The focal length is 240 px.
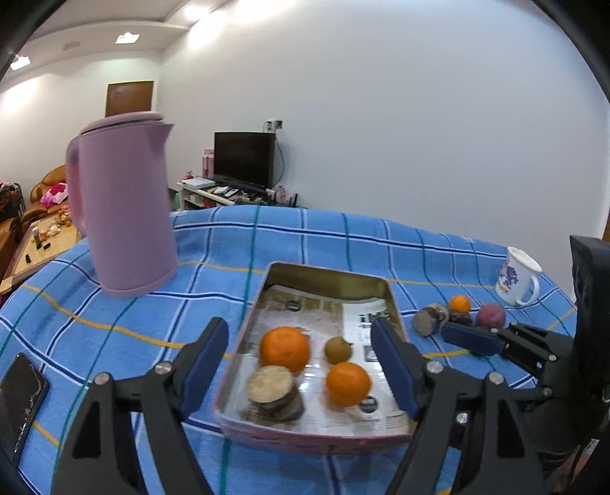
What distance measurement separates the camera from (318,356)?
0.221 metres

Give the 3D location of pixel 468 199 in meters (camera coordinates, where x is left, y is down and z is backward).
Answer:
(-0.955, -0.345, -1.022)

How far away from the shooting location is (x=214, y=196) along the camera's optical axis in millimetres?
1796

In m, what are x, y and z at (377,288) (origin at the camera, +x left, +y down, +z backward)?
(-0.101, 0.036, -0.285)

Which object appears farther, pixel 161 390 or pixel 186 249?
pixel 186 249

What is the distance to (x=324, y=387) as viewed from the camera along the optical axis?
0.620ft

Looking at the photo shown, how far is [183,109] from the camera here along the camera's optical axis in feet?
7.662

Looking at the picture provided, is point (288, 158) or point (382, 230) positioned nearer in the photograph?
point (382, 230)

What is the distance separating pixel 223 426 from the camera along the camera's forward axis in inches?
4.66

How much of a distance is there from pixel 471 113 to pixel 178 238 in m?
1.469

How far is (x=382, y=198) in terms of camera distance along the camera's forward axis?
1.365m

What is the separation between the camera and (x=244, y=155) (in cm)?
175.2

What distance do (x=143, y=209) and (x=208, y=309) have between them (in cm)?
14.6

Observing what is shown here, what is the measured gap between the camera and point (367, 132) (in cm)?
125.9

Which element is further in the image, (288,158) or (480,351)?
(288,158)

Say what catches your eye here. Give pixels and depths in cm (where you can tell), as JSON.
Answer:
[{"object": "tall lilac kettle", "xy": [122, 206], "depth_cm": 20.6}, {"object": "brownish-green fruit", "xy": [337, 349], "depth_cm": 20.6}, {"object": "black phone", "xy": [19, 400]}, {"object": "white printed mug", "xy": [519, 278]}, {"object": "pink tin tray", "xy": [244, 343]}]

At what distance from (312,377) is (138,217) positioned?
261 millimetres

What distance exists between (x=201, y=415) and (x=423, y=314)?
26.3 centimetres
